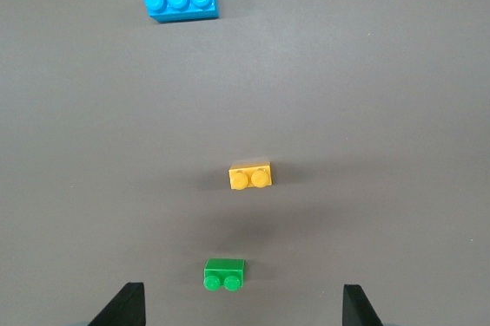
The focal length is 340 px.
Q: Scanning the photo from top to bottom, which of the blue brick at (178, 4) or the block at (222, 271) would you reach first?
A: The blue brick
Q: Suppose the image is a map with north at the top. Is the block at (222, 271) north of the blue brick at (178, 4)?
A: No
